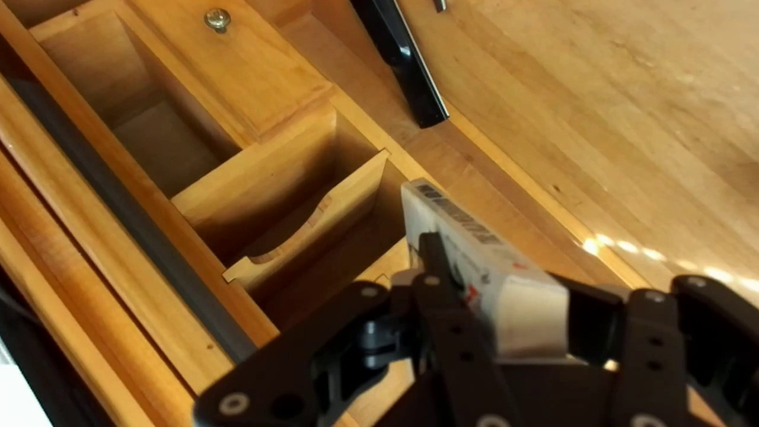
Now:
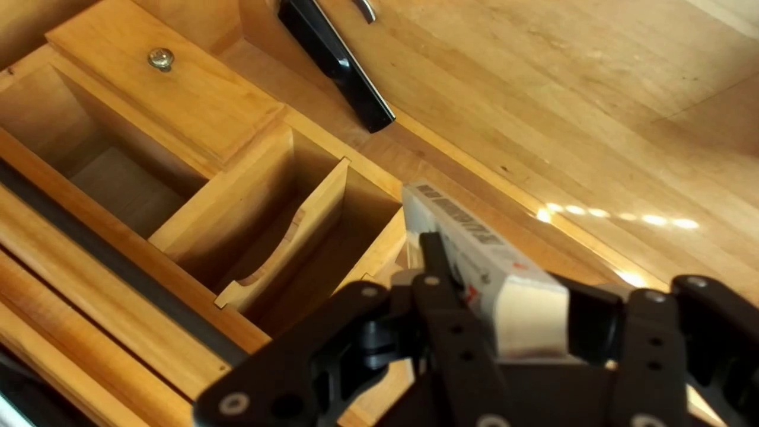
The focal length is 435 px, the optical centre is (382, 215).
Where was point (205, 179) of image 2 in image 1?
[239, 148]
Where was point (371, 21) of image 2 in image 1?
[441, 10]
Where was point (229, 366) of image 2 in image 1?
[220, 349]
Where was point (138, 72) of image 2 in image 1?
[193, 30]
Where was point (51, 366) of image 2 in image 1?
[48, 310]
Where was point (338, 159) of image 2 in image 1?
[377, 149]
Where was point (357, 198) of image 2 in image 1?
[391, 194]
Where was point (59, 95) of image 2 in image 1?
[119, 43]
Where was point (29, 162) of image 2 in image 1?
[75, 103]
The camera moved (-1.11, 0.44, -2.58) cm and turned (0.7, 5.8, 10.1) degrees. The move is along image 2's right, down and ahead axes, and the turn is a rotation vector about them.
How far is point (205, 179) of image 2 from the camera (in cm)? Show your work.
In image 1: (239, 148)
Lens distortion: small
With the camera's turn undone = (239, 148) rotated by (-0.7, -5.8, -10.1) degrees = (179, 182)
Parallax in x = 179 - 205 = -26 px
Pixels from centre = 179 - 382 = -203 px
Depth = (focal length * move right - pixels from centre * move ahead) / parallax = (435 * (-1.11) - (-203) * (-2.58)) / (-26) = (-482.85 - 523.74) / (-26) = -1006.59 / (-26) = 38.7 cm
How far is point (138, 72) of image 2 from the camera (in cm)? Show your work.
In image 1: (193, 30)
Lens distortion: small
With the camera's turn undone = (193, 30) rotated by (-0.7, -5.8, -10.1) degrees = (108, 68)
Parallax in x = 108 - 138 = -30 px
Pixels from centre = 108 - 382 = -274 px
Depth = (focal length * move right - pixels from centre * move ahead) / parallax = (435 * (-1.11) - (-274) * (-2.58)) / (-30) = (-482.85 - 706.92) / (-30) = -1189.77 / (-30) = 39.7 cm
